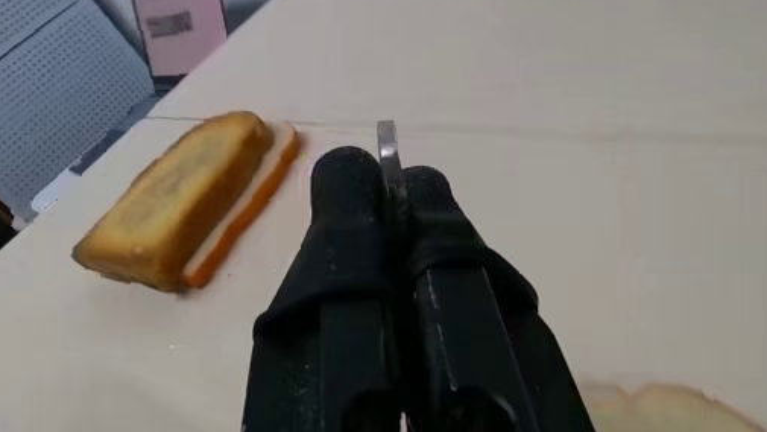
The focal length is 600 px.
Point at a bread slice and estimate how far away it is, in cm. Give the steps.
Location: (145, 242)
Edges: (117, 279), (259, 118)
Span in the image = √((259 − 117)² + (279 − 118)²) = 215 px
True span ≈ 14.2 cm
Depth = focal length × true span ÷ span in the image = 600 × 14.2 ÷ 215 = 39.6 cm
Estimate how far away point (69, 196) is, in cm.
61.2
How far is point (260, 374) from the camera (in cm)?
6.3
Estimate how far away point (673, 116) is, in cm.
26.2
